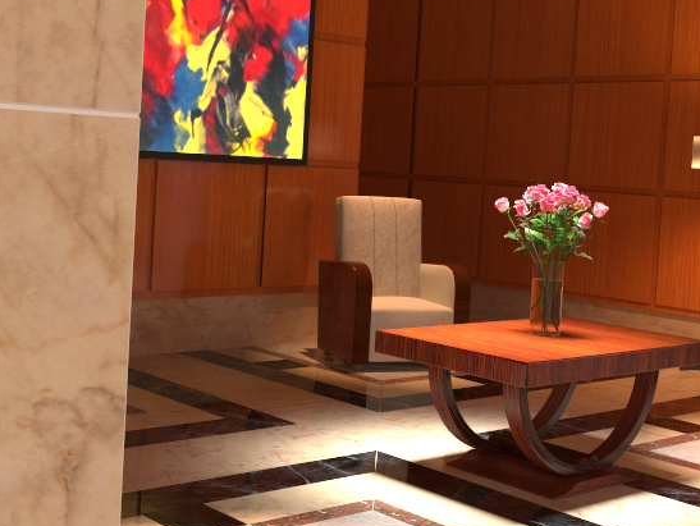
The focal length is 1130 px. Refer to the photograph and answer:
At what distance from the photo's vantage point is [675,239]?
7942mm

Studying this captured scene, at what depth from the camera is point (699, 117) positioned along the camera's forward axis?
25.5ft

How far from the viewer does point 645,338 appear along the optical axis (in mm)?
4583

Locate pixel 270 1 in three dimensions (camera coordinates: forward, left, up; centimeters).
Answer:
(670, 47, 156)

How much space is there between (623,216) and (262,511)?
16.8 ft

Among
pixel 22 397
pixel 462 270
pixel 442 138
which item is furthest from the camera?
pixel 442 138

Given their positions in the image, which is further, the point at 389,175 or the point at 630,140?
the point at 389,175

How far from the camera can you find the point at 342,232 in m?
6.79

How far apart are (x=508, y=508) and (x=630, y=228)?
456cm

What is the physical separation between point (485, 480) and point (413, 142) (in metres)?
5.72

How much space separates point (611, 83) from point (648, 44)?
1.30 feet

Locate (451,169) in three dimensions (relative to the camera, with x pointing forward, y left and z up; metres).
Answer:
(9.43, -0.83, 0.78)

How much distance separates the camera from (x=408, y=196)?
9.85 meters

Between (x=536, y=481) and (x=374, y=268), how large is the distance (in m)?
2.68

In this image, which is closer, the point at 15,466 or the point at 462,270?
the point at 15,466

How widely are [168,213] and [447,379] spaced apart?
104 inches

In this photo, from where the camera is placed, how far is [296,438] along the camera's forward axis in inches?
189

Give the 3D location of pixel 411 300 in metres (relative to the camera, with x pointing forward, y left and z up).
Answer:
(6.65, -0.35, -0.21)

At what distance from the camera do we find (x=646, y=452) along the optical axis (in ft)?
16.3

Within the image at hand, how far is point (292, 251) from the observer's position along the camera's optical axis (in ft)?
23.3

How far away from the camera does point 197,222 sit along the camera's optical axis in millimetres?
6588

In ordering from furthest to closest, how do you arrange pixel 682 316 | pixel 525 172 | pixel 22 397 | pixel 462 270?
pixel 525 172 > pixel 682 316 > pixel 462 270 > pixel 22 397

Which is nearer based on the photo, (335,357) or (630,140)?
(335,357)
